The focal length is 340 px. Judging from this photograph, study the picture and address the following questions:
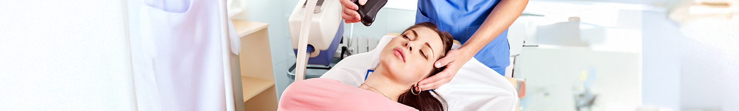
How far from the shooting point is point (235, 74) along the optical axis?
46.8 inches

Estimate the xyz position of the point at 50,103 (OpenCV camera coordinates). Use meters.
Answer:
(-0.62, 0.09, 0.65)

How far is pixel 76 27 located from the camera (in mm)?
654

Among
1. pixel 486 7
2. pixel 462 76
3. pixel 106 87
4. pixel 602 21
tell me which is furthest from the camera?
pixel 602 21

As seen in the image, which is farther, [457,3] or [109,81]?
[457,3]

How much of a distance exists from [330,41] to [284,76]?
25.3 inches

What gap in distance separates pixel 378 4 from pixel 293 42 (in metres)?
0.78

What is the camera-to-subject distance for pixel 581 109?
180cm

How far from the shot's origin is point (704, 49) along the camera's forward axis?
4.80ft

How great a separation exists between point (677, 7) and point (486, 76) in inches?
38.6

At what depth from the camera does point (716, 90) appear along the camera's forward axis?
1.48 m

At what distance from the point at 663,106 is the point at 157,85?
2.13 m

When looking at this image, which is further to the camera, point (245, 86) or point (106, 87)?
point (245, 86)

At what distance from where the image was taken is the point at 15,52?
580 millimetres

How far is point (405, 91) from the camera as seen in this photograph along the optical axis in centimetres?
110

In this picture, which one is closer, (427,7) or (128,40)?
(128,40)

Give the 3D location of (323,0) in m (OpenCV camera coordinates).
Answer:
(-0.21, -0.25, 1.57)

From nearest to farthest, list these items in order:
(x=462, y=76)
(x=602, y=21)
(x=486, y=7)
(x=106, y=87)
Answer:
1. (x=106, y=87)
2. (x=486, y=7)
3. (x=462, y=76)
4. (x=602, y=21)

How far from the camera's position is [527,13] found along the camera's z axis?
5.83 feet

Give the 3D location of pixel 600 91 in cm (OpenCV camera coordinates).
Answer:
(121, 19, 175)

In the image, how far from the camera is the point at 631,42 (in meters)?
1.65

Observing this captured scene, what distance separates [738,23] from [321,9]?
1.71m

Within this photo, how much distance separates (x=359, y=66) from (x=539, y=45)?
1.08m
